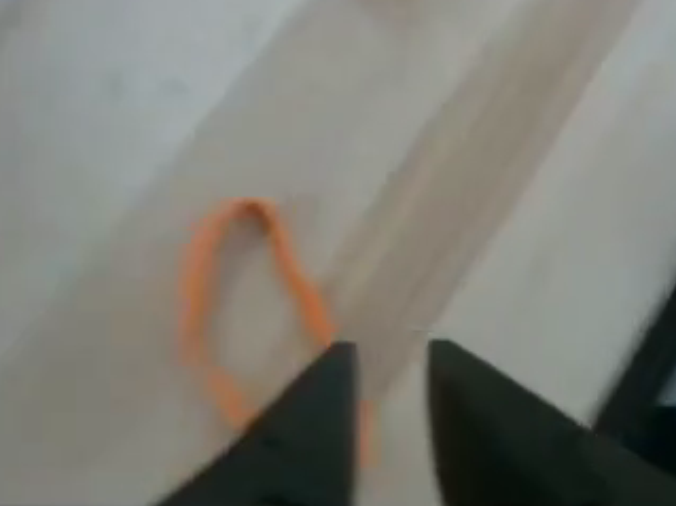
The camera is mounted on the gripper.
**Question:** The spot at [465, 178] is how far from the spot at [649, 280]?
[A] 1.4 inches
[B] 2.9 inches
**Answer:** [B]

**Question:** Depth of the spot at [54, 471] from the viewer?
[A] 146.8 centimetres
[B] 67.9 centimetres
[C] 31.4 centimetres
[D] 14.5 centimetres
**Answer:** [D]

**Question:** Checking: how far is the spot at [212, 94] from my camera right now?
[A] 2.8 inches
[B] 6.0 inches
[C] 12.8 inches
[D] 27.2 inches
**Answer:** [B]

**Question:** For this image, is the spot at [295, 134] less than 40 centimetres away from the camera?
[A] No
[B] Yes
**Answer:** [B]

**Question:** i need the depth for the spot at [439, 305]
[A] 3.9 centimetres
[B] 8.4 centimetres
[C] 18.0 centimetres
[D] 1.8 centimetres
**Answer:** [C]

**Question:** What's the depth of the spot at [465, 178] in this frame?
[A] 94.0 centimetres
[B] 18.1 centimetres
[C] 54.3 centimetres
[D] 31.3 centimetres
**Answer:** [B]

